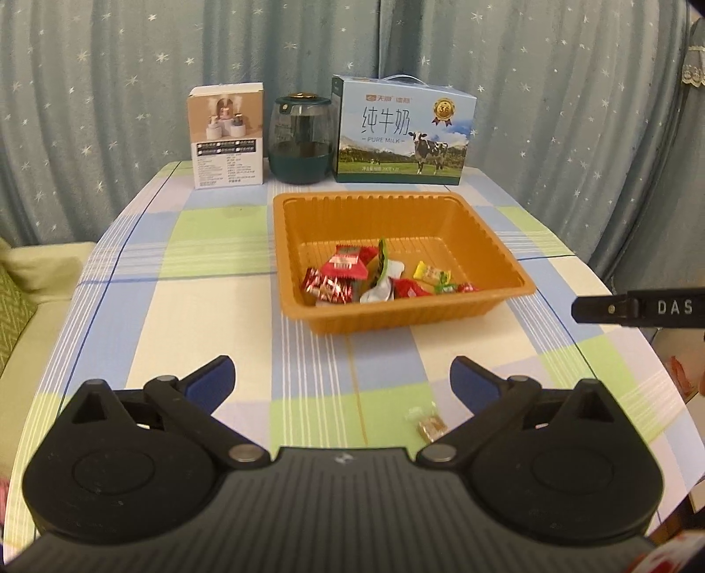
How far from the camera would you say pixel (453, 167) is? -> Maybe 0.649 metres.
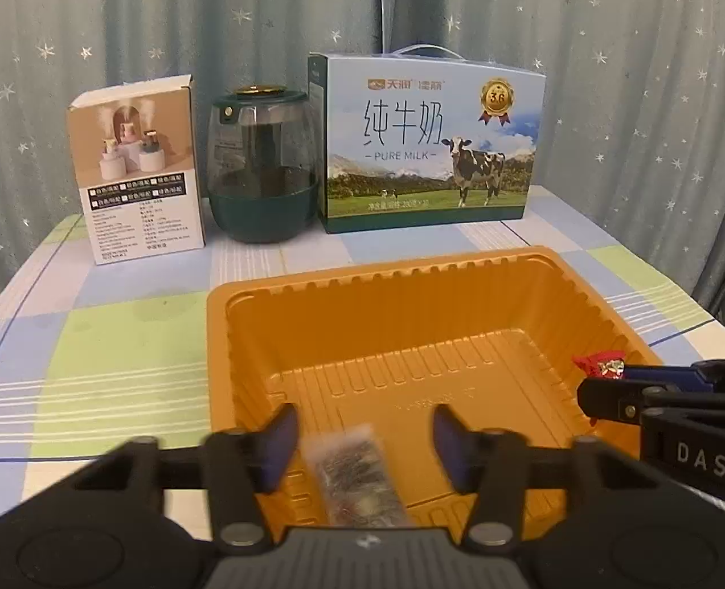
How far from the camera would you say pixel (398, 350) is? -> Maybe 0.324 metres.
